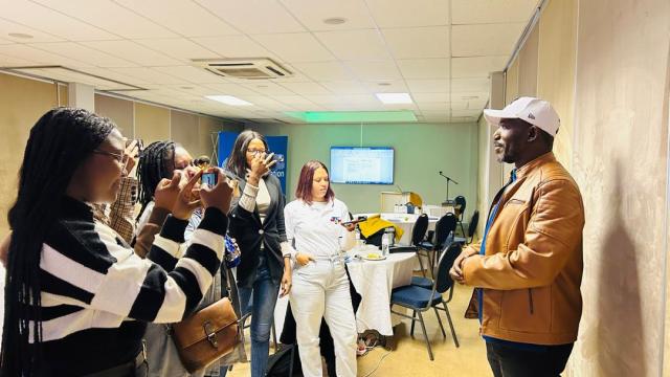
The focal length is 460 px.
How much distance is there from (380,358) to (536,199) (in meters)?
2.41

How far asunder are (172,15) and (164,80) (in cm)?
260

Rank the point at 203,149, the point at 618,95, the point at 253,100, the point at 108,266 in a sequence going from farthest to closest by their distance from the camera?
1. the point at 203,149
2. the point at 253,100
3. the point at 618,95
4. the point at 108,266

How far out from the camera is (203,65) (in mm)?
4641

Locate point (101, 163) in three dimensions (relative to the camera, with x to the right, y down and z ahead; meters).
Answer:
(-0.54, -0.06, 1.05)

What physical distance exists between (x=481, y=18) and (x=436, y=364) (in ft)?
8.16

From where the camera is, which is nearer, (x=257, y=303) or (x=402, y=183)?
(x=257, y=303)

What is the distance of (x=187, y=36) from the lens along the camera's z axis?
11.8 feet

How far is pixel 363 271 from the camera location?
352cm

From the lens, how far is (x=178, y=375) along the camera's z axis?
139 cm

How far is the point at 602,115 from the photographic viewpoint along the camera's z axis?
153cm

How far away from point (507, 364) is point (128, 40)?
12.0 feet

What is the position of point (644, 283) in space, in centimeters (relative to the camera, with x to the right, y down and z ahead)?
(80, 25, 118)

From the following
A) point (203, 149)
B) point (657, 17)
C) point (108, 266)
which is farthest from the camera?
point (203, 149)

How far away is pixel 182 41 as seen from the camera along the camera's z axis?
376 cm

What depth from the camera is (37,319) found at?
948 millimetres

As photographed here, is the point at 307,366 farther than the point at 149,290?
Yes

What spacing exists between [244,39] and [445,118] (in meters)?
6.53

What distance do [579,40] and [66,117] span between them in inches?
72.3

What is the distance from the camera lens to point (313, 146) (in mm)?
10836

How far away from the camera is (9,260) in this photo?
38.0 inches

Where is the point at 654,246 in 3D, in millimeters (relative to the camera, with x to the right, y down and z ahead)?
(791, 144, 1128)

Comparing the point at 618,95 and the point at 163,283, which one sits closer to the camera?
the point at 163,283
